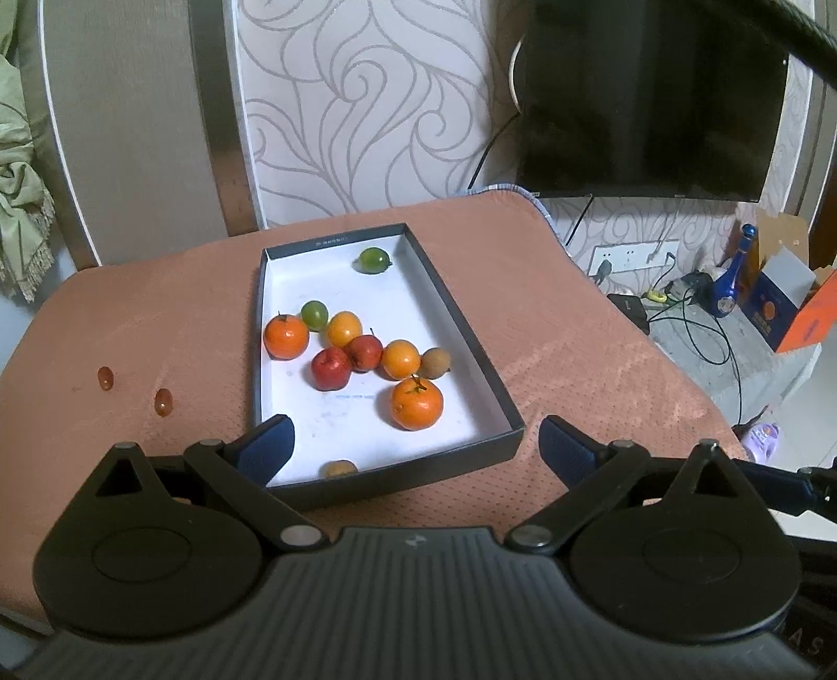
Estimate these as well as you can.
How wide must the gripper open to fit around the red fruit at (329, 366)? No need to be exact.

roughly 3 cm

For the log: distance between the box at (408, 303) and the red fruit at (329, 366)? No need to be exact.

Looks like 13 cm.

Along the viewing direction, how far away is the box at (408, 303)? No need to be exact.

Looks like 40 cm.

